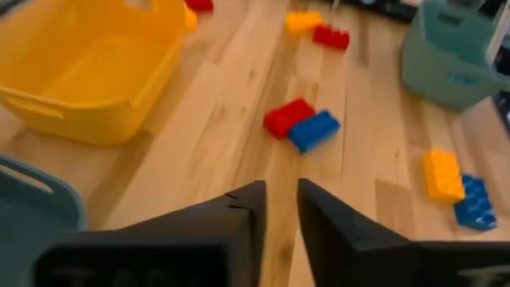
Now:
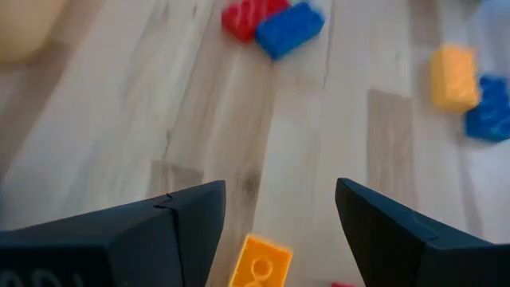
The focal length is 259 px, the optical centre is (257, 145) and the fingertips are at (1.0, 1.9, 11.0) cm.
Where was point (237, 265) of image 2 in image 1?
out of view
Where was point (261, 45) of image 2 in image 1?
[293, 141]
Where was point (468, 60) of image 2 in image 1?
[453, 161]
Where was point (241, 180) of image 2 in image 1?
[278, 249]
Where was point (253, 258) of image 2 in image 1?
out of view
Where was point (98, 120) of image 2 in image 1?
[170, 193]
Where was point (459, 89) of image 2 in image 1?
[447, 184]
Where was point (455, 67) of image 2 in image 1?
[442, 166]
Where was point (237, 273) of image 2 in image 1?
out of view
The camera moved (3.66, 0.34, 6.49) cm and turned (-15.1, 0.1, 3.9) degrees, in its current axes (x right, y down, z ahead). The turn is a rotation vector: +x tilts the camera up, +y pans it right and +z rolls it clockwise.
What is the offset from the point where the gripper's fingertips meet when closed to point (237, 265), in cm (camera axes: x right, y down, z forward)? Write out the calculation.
Same point in image 1: out of view, so can't triangulate
Depth by eye: about 15.8 cm
Right of the camera = (x - centre x) * depth / focal length = (237 - 257) * 15.8 / 259 = -1.2 cm
Down from the camera = (y - centre y) * depth / focal length = (265 - 145) * 15.8 / 259 = 7.3 cm
Offset = (right, down, depth) - fingertips = (-1.2, 7.3, 15.8) - (1.0, 1.9, 11.0) = (-2.2, 5.4, 4.8) cm
Would closing now pinch that exact spot? no
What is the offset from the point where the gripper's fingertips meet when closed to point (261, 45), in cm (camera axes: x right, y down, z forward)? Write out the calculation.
Same point in image 1: (293, 141)
Lens distortion: small
Without the rotation = (293, 141) rotated by (15.1, -0.1, -3.9) degrees = (291, 68)
Shift in x = 291 - 261 = 30 px
Pixels from centre = 291 - 257 = 34 px
Depth = (focal length * move right - pixels from centre * move ahead) / shift = (259 * 3.66 - 34 * 6.49) / 30 = (947.94 - 220.66) / 30 = 727.28 / 30 = 24.2 cm
Right of the camera: about 0.4 cm
Down from the camera: about -9.5 cm
Offset = (right, down, depth) - fingertips = (0.4, -9.5, 24.2) - (1.0, 1.9, 11.0) = (-0.6, -11.4, 13.2) cm
Would closing now pinch that exact spot? no
